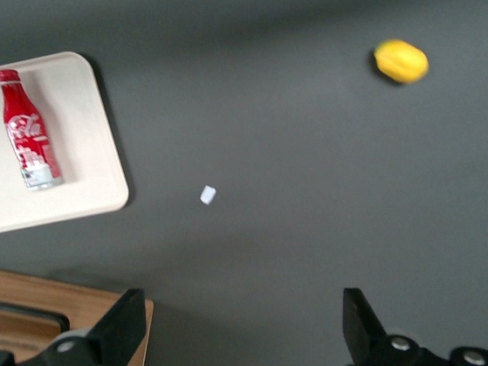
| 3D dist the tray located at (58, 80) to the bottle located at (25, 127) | 9.0 cm |
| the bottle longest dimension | 19.0 cm |
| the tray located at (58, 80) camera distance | 54.3 cm |
